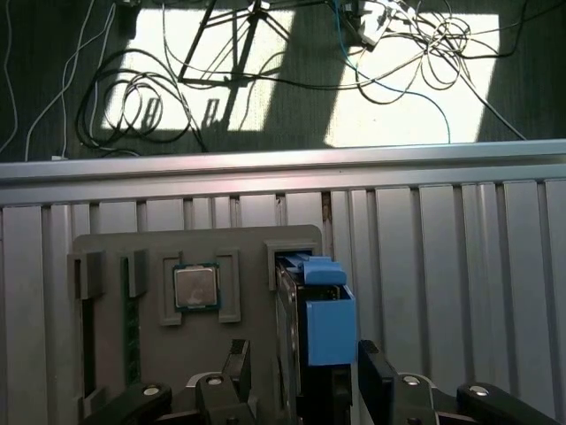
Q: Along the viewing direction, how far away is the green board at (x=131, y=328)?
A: Roughly 27.2 centimetres from the viewpoint.
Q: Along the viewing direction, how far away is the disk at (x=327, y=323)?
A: Roughly 14.5 centimetres from the viewpoint.
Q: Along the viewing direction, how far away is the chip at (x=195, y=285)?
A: Roughly 27.9 centimetres from the viewpoint.
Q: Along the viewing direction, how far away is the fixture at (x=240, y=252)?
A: Roughly 29.1 centimetres from the viewpoint.
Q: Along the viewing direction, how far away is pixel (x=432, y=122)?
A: Roughly 119.4 centimetres from the viewpoint.
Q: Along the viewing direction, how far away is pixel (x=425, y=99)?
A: Roughly 119.4 centimetres from the viewpoint.
